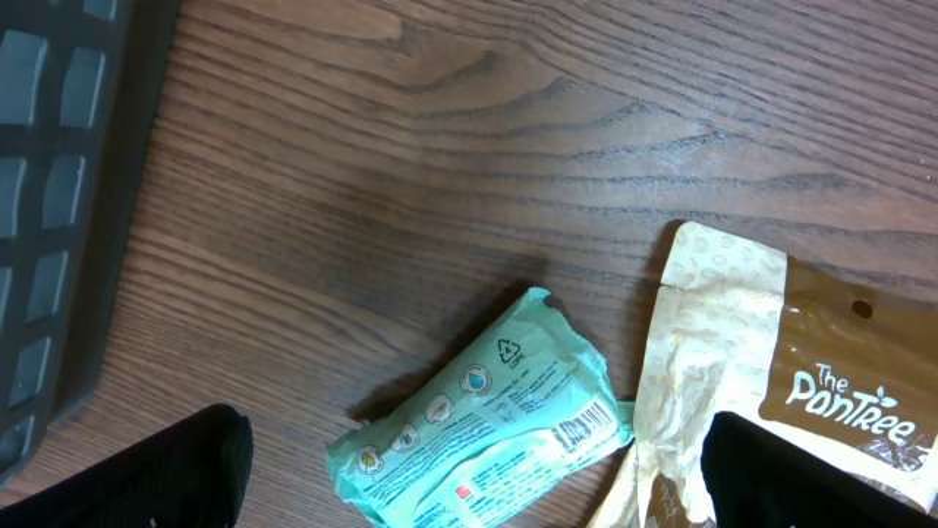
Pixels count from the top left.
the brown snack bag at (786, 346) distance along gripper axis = 72 mm.
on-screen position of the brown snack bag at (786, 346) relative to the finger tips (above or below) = Above.
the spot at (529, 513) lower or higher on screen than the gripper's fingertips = Lower.
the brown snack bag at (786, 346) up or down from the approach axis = Down.
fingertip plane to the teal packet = 77 mm.
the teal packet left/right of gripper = Right.
